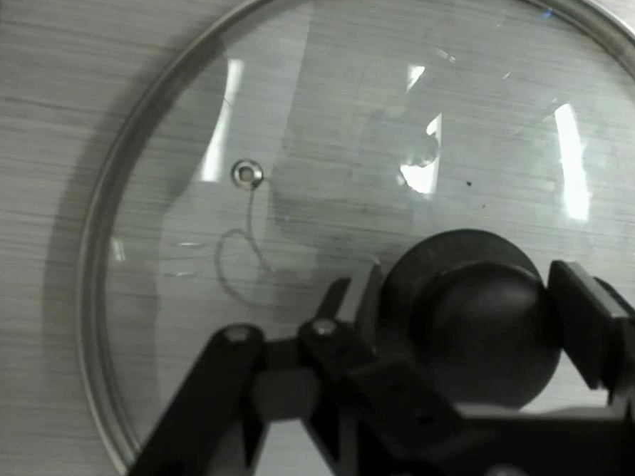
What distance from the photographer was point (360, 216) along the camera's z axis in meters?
0.197

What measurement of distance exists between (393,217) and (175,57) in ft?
0.313

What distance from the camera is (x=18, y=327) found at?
192 millimetres

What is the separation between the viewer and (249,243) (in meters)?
0.195

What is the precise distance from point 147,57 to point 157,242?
0.064 m

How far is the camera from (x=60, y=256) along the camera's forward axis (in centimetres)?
19.1

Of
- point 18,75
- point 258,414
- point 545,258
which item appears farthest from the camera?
point 545,258

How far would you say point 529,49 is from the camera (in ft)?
0.633

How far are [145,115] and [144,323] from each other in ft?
0.242

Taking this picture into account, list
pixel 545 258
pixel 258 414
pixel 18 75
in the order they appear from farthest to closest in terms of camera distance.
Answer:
pixel 545 258, pixel 18 75, pixel 258 414

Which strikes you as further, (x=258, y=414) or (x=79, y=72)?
(x=79, y=72)

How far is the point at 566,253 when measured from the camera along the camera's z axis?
0.670 ft

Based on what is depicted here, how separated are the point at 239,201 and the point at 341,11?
78 millimetres

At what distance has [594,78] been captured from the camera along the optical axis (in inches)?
7.72

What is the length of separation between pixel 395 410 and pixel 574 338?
0.080 metres

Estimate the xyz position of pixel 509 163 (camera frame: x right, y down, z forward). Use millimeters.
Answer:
(75, -29, 198)

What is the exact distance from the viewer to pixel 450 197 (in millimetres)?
198

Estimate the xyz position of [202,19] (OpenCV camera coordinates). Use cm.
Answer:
(-3.9, -7.5, 18.4)

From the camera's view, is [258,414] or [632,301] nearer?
[258,414]

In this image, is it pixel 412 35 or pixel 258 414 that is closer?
pixel 258 414

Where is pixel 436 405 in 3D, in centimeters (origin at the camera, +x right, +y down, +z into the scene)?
(2.0, 2.7, 8.4)

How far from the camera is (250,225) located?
0.194 m

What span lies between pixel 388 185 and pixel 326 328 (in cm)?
9.0
